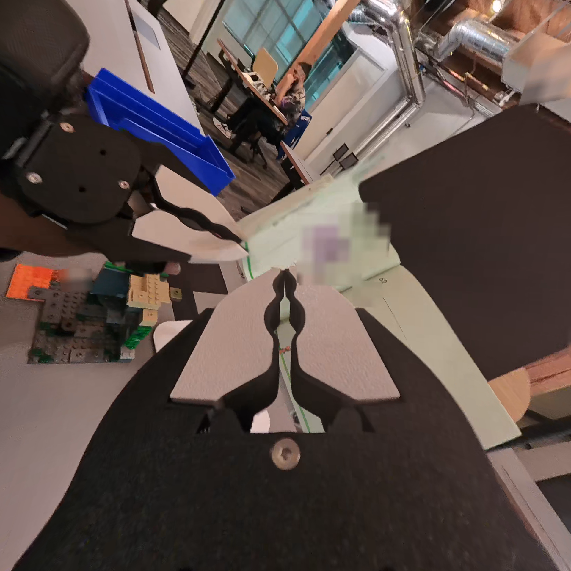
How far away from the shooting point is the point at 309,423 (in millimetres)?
251

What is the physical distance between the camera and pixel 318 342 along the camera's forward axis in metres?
0.080

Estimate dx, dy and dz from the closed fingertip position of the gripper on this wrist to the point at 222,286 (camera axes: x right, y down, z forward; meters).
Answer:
(-0.145, 0.011, 0.406)

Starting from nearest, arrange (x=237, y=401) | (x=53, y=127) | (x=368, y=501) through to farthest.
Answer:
(x=368, y=501) → (x=237, y=401) → (x=53, y=127)

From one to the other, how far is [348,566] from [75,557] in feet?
0.140

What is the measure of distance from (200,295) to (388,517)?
0.485 metres

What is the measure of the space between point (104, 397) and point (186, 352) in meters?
0.303

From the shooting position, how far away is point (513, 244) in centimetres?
26.8

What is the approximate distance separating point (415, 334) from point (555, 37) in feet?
13.702

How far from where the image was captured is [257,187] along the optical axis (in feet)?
10.820

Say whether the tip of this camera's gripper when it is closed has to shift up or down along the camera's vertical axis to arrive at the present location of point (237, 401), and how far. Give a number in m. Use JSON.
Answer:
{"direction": "down", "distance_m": 0.040}

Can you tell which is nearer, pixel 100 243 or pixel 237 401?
pixel 237 401

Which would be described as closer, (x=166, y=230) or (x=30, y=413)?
(x=166, y=230)

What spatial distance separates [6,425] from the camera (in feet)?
0.740

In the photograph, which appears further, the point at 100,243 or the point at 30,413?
the point at 30,413

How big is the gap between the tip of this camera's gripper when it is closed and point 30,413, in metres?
0.305

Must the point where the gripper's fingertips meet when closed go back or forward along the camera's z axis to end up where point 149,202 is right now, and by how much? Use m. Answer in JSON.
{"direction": "forward", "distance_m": 0.072}

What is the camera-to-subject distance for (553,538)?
1.213m

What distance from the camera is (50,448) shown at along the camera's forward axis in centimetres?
23.6

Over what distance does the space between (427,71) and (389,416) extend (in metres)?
5.872

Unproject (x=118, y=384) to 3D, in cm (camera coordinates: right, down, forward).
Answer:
(-21.3, 12.6, 30.6)

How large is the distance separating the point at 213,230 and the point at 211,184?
0.531 metres

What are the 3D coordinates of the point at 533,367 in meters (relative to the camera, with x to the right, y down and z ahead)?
(1.774, 0.583, 1.712)

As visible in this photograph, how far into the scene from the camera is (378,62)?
4.190m

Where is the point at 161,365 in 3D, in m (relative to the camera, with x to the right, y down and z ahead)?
(-0.038, 0.024, 0.072)

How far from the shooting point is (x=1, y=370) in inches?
9.57

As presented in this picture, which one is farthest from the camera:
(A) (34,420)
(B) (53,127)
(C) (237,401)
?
(A) (34,420)
